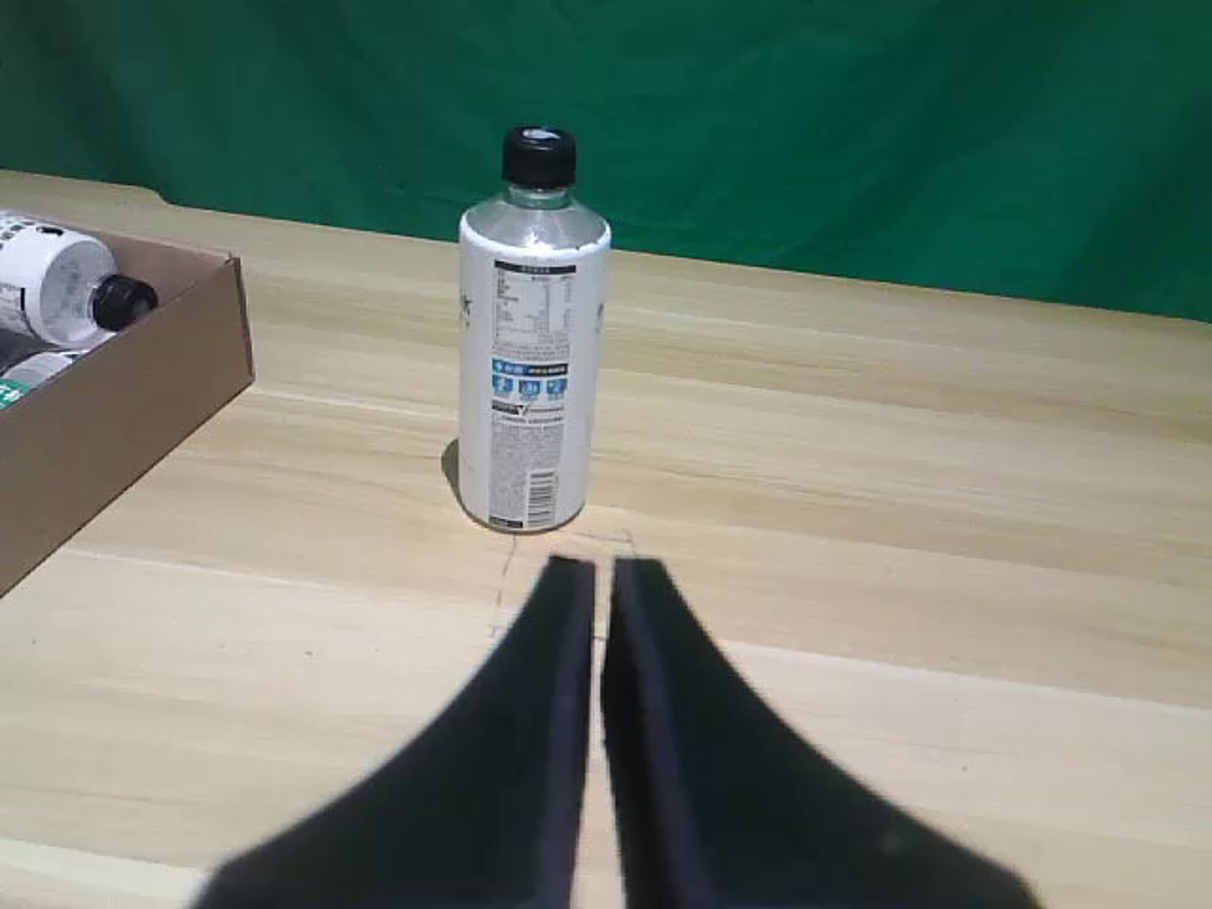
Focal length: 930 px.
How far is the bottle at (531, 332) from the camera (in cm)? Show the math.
Actual size: about 19.0 cm
Endpoints: (526, 533), (538, 128)
Apparent size = sqrt((538 - 526)^2 + (533 - 128)^2) = 405 px
Distance from the camera = focal length * actual size / apparent size = 930 * 19.0 / 405 = 43.6 cm
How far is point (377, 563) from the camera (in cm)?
43.5
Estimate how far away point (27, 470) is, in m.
0.39
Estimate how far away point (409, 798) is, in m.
0.07
